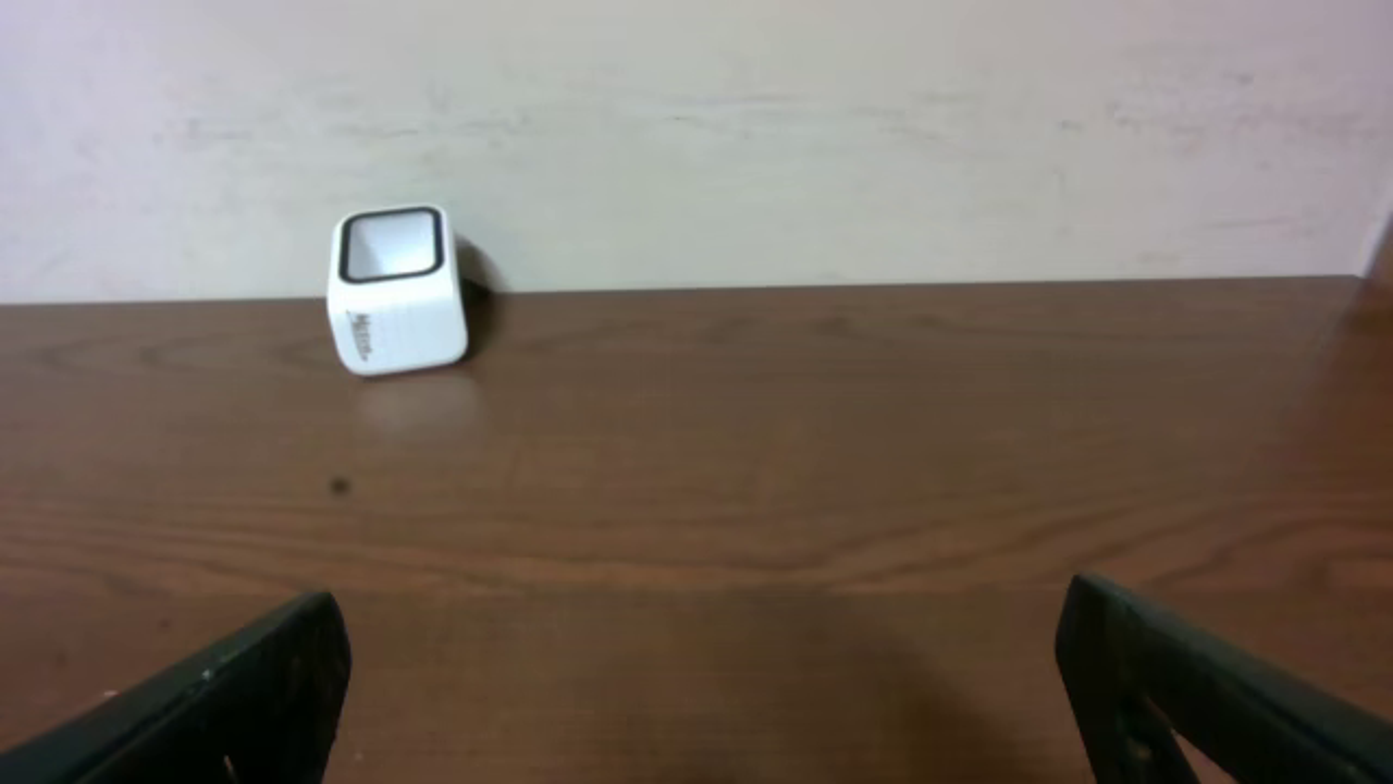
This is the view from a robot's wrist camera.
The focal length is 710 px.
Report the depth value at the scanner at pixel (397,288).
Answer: About 0.479 metres
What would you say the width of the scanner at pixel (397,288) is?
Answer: About 0.090 metres
